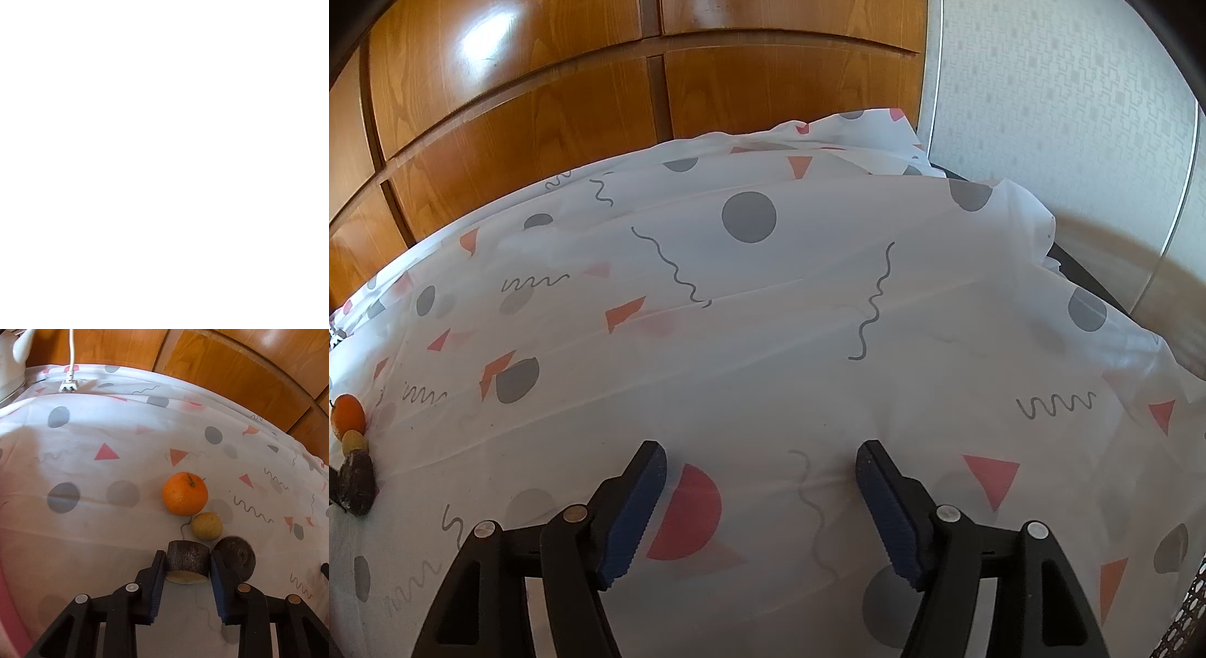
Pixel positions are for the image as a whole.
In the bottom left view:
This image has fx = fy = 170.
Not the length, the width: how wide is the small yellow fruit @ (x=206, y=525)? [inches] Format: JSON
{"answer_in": 1.0}
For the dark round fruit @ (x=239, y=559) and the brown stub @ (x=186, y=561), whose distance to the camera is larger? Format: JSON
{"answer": "dark round fruit"}
